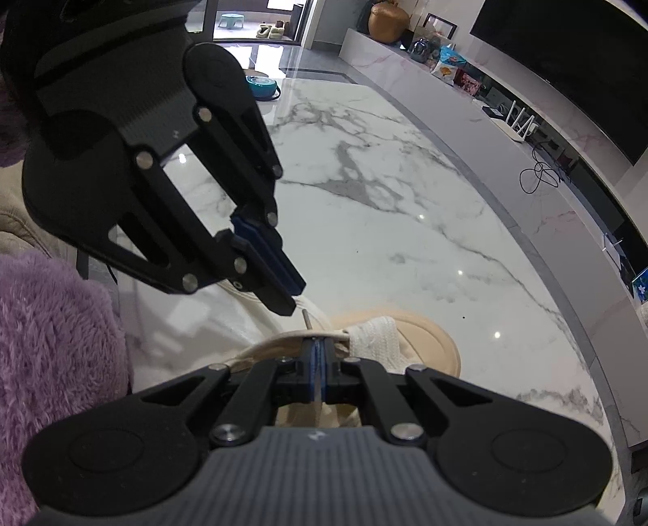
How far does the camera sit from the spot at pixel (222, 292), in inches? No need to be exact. 11 inches
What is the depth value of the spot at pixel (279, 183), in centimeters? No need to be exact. 38 centimeters
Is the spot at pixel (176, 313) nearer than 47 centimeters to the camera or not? yes
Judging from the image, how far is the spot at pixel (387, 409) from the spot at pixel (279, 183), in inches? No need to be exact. 14 inches
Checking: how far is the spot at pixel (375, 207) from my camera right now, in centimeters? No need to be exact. 40 centimeters
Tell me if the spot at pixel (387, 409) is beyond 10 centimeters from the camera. no
